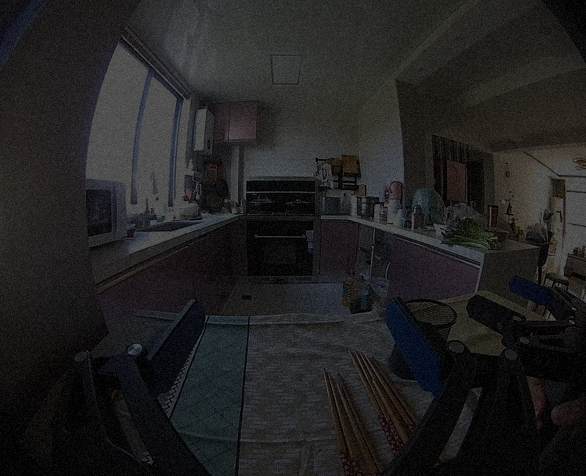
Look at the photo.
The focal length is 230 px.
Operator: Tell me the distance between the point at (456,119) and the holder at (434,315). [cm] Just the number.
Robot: 328
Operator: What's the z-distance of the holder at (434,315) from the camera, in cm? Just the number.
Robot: 28
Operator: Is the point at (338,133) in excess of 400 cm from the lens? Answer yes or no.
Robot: no
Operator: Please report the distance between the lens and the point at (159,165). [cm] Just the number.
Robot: 185
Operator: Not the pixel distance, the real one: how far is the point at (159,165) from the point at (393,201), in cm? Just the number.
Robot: 225
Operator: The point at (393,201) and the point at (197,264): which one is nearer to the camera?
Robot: point at (197,264)
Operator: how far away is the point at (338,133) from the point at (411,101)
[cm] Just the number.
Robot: 131
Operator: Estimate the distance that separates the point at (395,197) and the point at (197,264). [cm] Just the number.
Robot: 168
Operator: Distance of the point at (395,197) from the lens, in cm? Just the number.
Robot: 185
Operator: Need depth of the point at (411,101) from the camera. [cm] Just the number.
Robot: 169
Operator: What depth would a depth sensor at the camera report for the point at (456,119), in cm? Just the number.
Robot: 219
